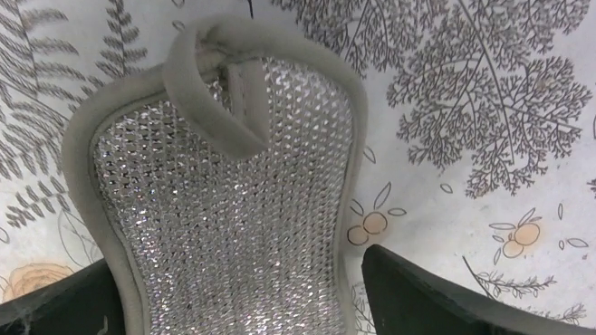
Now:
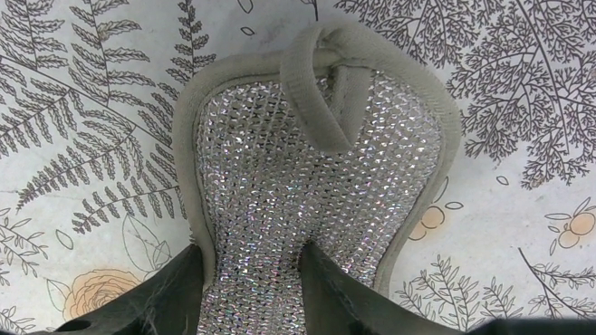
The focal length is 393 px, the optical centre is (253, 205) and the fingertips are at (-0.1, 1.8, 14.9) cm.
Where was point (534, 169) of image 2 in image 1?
[479, 178]
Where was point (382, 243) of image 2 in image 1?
[321, 247]
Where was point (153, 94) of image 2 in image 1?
[83, 88]
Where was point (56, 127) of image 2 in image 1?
out of view
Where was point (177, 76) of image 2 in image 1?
[107, 70]
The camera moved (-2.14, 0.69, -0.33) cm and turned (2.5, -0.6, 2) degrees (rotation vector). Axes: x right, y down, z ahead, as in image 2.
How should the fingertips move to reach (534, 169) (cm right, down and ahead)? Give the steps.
Match in image 1: (479, 178)
Lens distortion: small
With the camera's turn undone = (479, 178) rotated by (-2.5, 0.6, -2) degrees = (483, 187)
Shift in x = 483 - 534 = -51 px
Pixels from centre = 483 - 253 = 230 px
Depth = (focal length * move right - pixels from centre * move ahead) / shift = (393 * (-2.14) - 230 * (-0.33)) / (-51) = (-841.02 - (-75.9)) / (-51) = -765.12 / (-51) = 15.0 cm
Right of the camera: about 10.9 cm
Down from the camera: about -1.4 cm
Offset = (right, down, depth) - fingertips = (10.9, -1.4, 15.0) - (-0.1, 1.8, 14.9) = (11.0, -3.2, 0.1) cm
Between the fingers? no
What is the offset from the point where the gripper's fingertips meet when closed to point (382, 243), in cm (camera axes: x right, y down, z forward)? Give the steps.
Match in image 1: (321, 247)
Lens distortion: small
With the camera's turn undone = (321, 247) rotated by (-2.5, 0.6, -2) degrees = (327, 262)
Shift in x = 327 - 382 = -55 px
Pixels from centre = 327 - 253 = 74 px
Depth = (focal length * move right - pixels from centre * move ahead) / shift = (393 * (-2.14) - 74 * (-0.33)) / (-55) = (-841.02 - (-24.42)) / (-55) = -816.6 / (-55) = 14.8 cm
Right of the camera = (x - centre x) * depth / focal length = (382 - 253) * 14.8 / 393 = 4.9 cm
Down from the camera = (y - centre y) * depth / focal length = (243 - 205) * 14.8 / 393 = 1.4 cm
Offset = (right, down, depth) - fingertips = (4.9, 1.4, 14.8) - (-0.1, 1.8, 14.9) = (5.0, -0.4, -0.1) cm
Between the fingers? maybe
